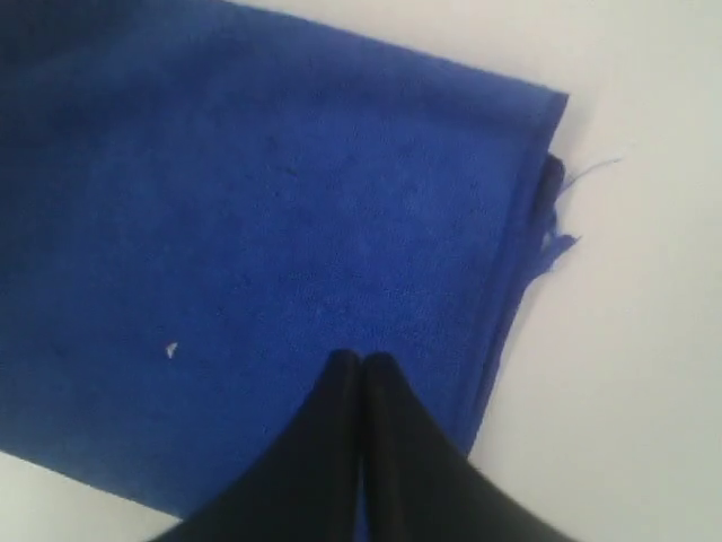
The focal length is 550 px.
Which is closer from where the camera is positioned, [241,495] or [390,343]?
[241,495]

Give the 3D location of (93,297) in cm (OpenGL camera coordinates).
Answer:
(-9.0, -1.7, -18.9)

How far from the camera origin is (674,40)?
0.635ft

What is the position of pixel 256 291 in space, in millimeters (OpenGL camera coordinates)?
(-34, -14, -184)

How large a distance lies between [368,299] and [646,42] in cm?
13.1

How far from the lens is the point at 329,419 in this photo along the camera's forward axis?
0.087 meters

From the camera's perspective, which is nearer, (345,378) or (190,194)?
(345,378)

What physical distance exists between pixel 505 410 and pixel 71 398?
144 mm

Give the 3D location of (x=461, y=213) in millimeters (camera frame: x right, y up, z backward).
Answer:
(33, 11, -180)

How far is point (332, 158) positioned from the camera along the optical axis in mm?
186

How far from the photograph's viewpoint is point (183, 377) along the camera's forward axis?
0.184m

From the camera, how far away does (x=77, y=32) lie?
0.653 ft

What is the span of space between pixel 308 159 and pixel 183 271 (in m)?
0.056

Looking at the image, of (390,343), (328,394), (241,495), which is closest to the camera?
(241,495)

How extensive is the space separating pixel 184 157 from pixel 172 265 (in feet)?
0.123

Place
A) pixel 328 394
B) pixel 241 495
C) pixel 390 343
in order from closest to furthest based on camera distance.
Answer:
pixel 241 495 → pixel 328 394 → pixel 390 343

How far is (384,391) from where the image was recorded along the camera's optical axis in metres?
0.097

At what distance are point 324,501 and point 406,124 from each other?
13.9 centimetres

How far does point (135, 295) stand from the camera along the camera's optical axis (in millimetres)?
188

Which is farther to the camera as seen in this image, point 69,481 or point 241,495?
point 69,481

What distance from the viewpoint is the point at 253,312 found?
7.25 inches

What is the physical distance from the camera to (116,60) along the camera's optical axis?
7.68 inches

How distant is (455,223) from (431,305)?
28 millimetres
